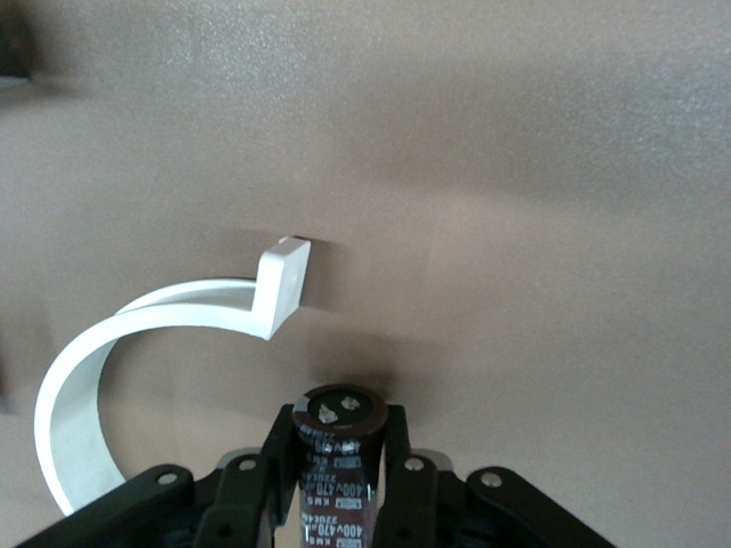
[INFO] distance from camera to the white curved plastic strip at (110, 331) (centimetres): 14.0
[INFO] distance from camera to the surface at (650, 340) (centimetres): 13.9
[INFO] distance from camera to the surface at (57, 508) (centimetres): 22.0
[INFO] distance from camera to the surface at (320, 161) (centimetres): 13.3
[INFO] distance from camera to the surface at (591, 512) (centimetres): 17.0
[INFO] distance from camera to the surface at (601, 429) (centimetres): 15.5
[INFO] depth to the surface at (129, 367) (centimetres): 17.6
